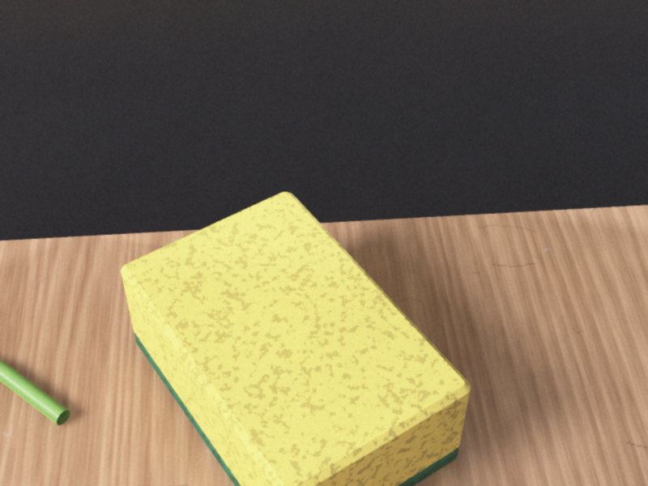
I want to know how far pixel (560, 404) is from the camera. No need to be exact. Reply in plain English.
In camera coordinates, pixel (560, 404) has a depth of 34 cm.
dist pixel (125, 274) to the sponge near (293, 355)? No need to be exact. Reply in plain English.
The straight-line distance between pixel (125, 274) and the sponge near (293, 355) is 7 cm.
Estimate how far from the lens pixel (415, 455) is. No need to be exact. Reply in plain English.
Along the camera's viewing axis, pixel (415, 455) is 31 cm out.
